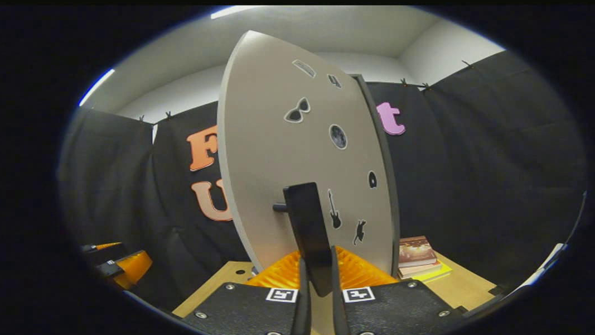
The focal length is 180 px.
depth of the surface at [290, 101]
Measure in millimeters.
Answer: 155mm
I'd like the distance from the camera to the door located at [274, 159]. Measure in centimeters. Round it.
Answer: 13cm
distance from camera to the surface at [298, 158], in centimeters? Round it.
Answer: 15cm
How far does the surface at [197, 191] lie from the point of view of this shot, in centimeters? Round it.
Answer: 97cm
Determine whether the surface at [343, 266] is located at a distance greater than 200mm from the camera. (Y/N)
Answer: N
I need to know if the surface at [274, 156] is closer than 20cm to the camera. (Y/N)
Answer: Y
